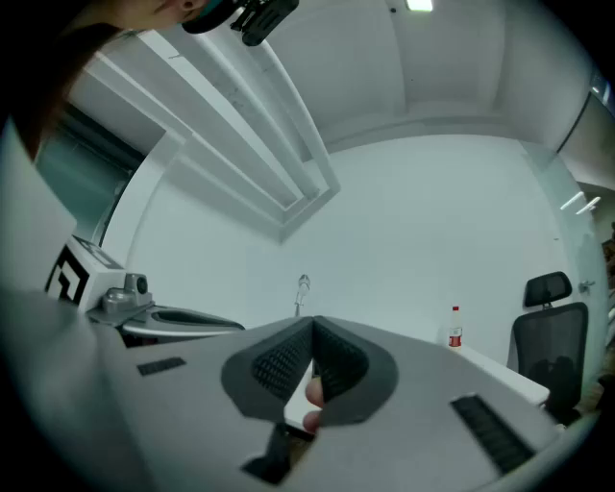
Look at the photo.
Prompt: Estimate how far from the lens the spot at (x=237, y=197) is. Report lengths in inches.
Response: Roughly 34.5 inches from the viewpoint.

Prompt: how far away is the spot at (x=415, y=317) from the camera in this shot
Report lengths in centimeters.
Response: Looks like 63.5 centimeters.

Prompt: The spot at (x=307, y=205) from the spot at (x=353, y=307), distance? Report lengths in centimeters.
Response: Best guess: 86.5 centimeters.

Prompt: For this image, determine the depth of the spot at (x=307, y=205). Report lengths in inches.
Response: I'd say 47.7 inches.

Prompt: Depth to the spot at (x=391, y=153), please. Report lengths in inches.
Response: Approximately 39.8 inches.

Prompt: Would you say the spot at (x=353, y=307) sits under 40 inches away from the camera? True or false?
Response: true

